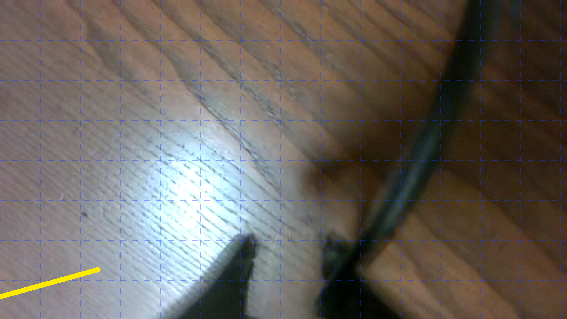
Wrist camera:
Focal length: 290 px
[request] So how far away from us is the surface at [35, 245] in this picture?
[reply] 15.8 cm
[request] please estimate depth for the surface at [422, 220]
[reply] 12.1 cm
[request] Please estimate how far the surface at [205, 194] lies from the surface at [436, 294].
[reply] 11.4 cm
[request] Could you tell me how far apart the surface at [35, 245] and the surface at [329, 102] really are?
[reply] 17.7 cm
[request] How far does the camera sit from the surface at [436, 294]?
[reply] 12.8 cm
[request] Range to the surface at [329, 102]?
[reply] 11.6 cm
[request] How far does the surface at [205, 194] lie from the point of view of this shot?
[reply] 13.4 cm
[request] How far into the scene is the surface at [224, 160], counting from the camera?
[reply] 12.9 cm
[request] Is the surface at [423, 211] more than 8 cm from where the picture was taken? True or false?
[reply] true
